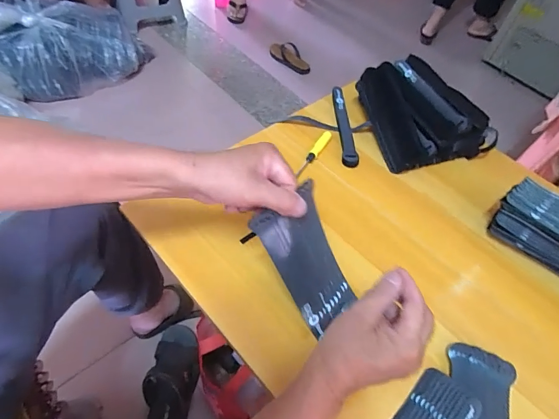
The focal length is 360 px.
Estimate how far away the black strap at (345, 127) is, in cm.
65.3
